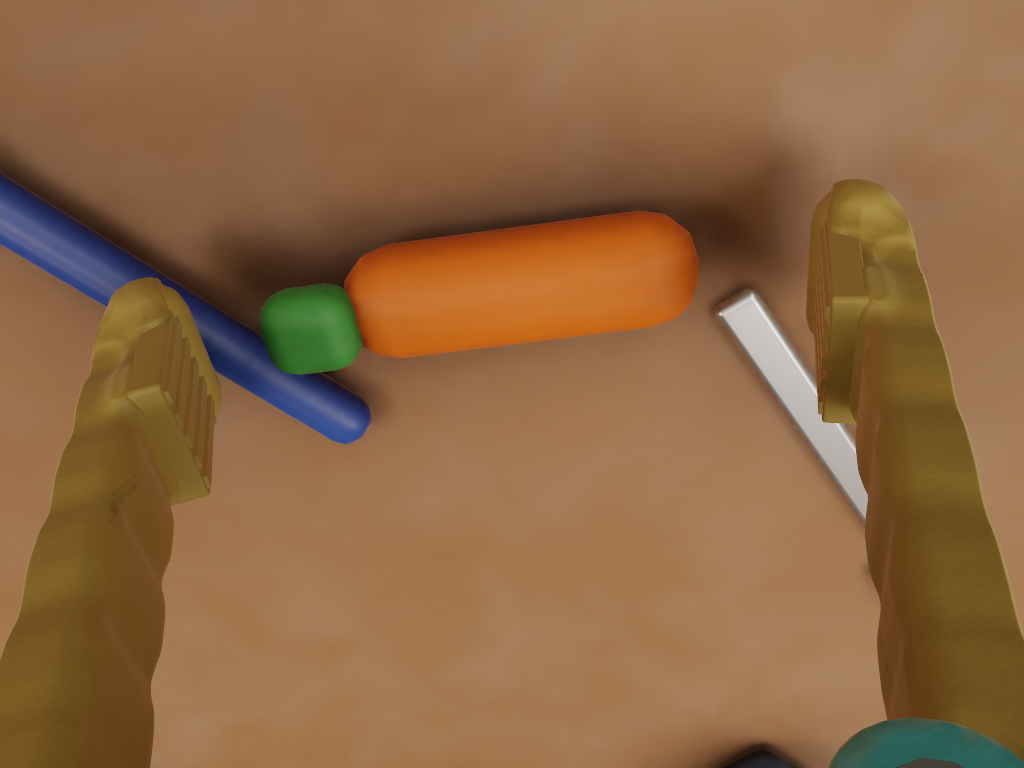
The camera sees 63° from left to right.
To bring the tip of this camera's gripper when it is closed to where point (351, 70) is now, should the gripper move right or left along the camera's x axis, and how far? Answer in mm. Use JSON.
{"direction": "left", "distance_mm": 29}

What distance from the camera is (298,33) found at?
16.2 centimetres

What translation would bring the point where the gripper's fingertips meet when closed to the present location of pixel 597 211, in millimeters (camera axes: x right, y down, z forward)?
(21, -20, 7)

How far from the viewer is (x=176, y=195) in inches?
7.10

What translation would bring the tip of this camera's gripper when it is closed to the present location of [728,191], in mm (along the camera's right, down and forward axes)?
(49, -24, 5)

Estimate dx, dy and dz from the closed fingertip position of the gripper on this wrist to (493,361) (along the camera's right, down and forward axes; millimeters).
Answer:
(-2, 12, 28)

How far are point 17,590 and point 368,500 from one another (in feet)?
0.368

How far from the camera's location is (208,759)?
0.969 feet

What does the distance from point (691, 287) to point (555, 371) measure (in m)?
0.046

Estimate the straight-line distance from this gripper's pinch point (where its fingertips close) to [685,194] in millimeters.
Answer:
47

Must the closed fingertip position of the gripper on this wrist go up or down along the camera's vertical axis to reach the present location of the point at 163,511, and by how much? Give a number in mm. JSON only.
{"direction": "down", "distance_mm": 39}

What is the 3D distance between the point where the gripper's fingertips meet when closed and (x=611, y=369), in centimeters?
4.3

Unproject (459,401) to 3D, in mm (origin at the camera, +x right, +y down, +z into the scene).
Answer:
(-13, 4, 211)

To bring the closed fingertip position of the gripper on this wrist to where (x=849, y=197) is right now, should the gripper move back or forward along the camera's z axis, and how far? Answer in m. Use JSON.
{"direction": "back", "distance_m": 0.024}

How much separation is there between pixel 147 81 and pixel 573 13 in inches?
3.36

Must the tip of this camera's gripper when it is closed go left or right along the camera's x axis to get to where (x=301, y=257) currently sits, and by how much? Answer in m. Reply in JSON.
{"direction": "left", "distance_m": 0.045}

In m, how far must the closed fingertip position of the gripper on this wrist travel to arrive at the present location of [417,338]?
0.019

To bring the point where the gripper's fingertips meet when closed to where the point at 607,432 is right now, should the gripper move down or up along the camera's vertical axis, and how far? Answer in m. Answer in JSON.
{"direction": "down", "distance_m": 0.030}

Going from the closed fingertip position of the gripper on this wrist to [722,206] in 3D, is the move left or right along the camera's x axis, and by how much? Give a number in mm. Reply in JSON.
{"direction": "right", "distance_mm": 49}

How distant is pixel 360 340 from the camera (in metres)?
0.176
